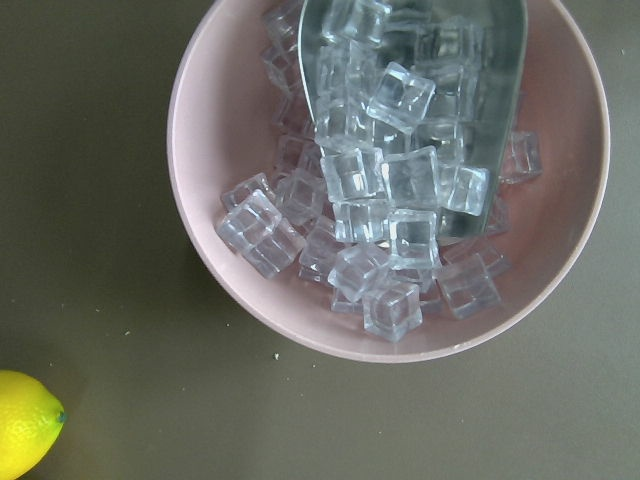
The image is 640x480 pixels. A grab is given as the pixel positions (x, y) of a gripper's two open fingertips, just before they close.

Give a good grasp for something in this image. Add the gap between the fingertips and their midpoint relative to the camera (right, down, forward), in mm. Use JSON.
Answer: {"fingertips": [[344, 67], [459, 126]], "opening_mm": 61, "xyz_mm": [38, -66, 217]}

